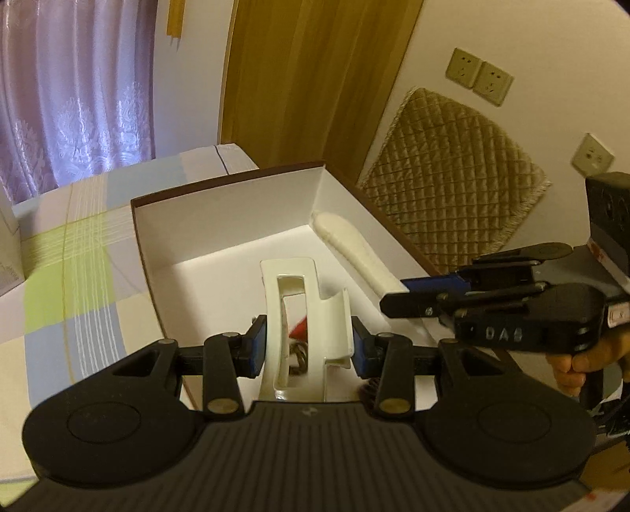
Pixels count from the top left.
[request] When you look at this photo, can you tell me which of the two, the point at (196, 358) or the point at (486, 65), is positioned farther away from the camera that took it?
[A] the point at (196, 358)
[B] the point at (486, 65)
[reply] B
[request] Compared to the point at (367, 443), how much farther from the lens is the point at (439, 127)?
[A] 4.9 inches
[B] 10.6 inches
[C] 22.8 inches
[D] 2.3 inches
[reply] C
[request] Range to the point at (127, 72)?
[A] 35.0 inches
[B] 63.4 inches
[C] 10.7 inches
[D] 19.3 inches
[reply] A
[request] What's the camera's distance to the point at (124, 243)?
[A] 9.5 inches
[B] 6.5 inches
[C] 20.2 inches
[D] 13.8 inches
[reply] D
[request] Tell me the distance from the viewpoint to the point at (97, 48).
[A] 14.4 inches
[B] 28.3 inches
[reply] B
